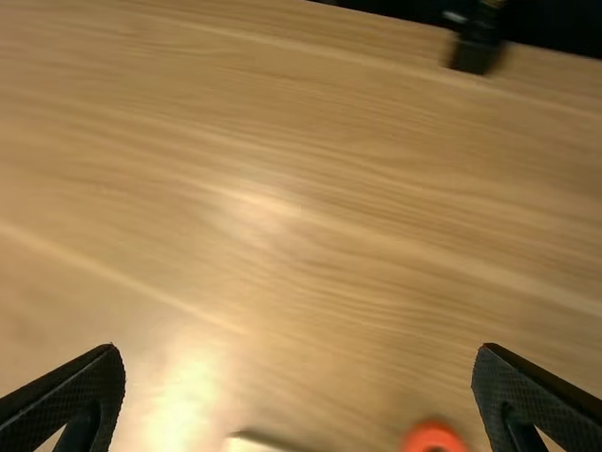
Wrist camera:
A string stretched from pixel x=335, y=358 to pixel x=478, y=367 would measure 20 cm.
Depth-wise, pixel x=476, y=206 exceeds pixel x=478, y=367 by 22 cm.
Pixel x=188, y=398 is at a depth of 28 cm.
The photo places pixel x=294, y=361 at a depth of 29 cm.
